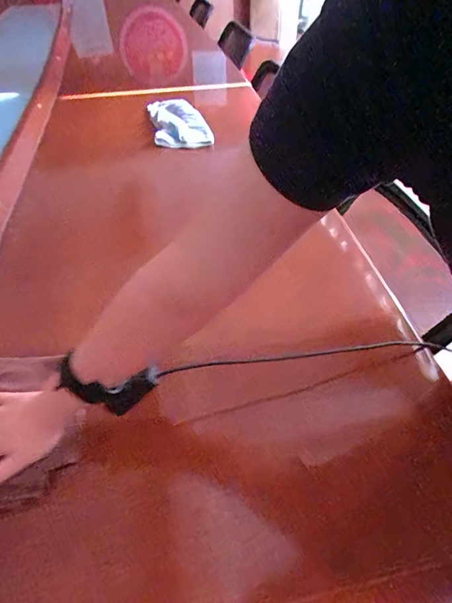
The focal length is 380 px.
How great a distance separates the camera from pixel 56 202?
1035 millimetres

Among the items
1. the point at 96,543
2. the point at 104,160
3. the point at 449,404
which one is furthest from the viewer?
the point at 104,160

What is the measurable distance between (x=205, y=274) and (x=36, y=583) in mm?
829

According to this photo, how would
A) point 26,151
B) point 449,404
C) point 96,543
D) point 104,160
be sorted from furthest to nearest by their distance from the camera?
point 104,160, point 26,151, point 449,404, point 96,543

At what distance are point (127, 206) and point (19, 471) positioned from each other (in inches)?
29.45

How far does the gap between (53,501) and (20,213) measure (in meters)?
0.69

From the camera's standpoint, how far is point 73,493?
0.44m

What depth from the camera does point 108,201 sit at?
103.0 centimetres

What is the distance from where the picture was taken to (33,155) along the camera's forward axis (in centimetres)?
105.1

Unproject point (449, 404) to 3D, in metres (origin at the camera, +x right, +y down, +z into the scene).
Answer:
(0.314, 0.144, 0.540)

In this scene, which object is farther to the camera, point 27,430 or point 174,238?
point 174,238

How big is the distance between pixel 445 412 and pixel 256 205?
0.79 meters

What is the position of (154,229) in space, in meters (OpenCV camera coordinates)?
(-0.193, -0.196, 1.044)

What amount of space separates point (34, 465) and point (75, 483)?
0.05m

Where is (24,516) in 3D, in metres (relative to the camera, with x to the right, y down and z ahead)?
(-0.219, 0.234, 0.419)

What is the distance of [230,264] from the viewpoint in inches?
45.06

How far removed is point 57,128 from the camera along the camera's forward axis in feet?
3.77

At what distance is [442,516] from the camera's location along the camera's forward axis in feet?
1.54

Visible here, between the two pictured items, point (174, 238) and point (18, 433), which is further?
point (174, 238)

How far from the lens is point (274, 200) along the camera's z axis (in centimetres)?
117.2

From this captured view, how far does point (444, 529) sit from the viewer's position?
46.1 centimetres

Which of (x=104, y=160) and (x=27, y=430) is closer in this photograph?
(x=27, y=430)

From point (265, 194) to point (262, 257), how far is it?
0.625 feet
